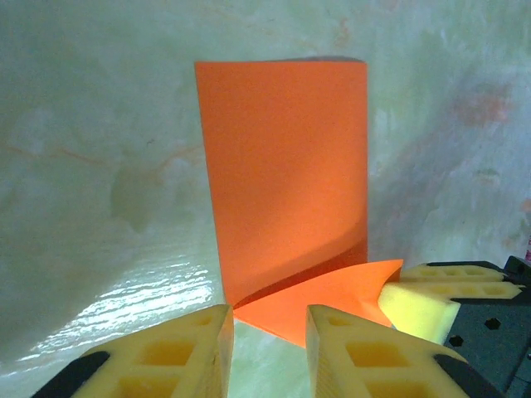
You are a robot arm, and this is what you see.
[INFO] the orange paper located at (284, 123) distance from fingertips (cm): 7.5
